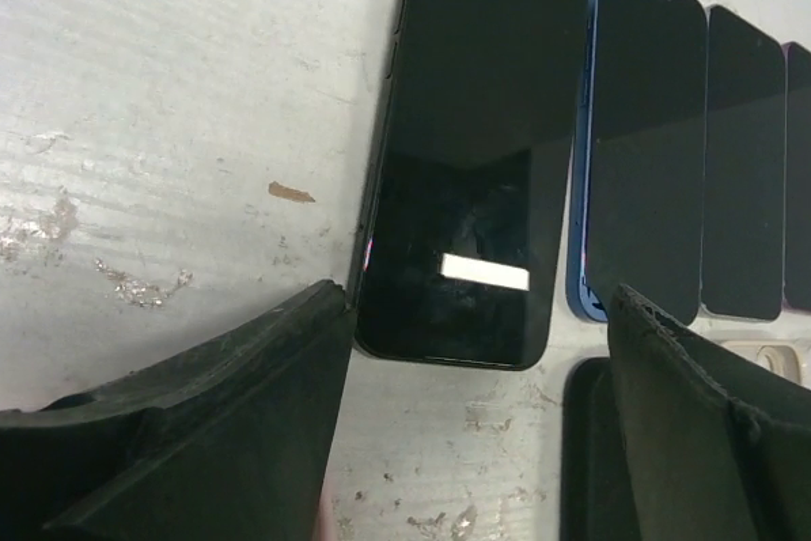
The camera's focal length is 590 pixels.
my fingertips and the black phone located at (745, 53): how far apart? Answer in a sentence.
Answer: The straight-line distance between the gripper tips and the black phone located at (745, 53) is 215 millimetres.
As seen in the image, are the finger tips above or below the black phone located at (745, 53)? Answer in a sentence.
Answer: In the image, the finger tips are below the black phone located at (745, 53).
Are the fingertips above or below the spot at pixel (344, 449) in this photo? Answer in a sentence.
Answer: The fingertips appear above the spot at pixel (344, 449) in the photo.
